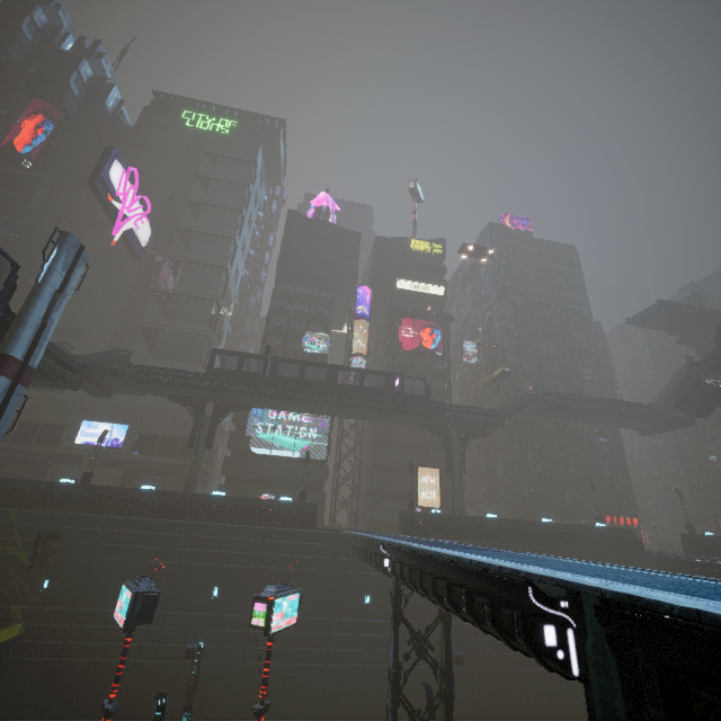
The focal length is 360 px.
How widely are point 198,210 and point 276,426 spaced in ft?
133

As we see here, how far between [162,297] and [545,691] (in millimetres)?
60988

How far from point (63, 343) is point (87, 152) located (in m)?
51.6

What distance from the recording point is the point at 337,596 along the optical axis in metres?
28.6

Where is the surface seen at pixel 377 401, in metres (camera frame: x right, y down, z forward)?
(1.75, 4.12, 36.12)

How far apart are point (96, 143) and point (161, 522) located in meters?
70.0

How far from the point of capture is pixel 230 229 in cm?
5966

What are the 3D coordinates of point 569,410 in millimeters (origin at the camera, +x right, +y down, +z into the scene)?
(24057, 5771, 41500)

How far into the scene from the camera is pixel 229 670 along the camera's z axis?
83.5 ft

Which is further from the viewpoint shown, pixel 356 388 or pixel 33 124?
pixel 33 124

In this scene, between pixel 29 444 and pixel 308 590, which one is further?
pixel 29 444

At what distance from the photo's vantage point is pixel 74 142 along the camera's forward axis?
198ft

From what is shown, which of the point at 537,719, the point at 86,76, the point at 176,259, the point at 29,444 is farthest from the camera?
the point at 86,76

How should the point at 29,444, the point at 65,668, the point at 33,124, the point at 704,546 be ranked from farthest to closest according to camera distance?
the point at 33,124
the point at 29,444
the point at 704,546
the point at 65,668

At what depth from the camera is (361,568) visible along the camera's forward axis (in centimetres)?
2945

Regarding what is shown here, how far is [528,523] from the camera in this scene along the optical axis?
3431cm

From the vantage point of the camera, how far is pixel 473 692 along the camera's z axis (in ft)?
90.8

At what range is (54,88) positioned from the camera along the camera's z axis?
194 ft

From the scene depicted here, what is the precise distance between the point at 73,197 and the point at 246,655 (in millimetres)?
71842

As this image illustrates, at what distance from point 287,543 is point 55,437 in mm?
33621

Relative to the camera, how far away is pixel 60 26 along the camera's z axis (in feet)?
228

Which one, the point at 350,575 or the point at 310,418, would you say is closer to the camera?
the point at 350,575

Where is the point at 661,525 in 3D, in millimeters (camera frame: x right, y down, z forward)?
(61807, 33850, 73938)
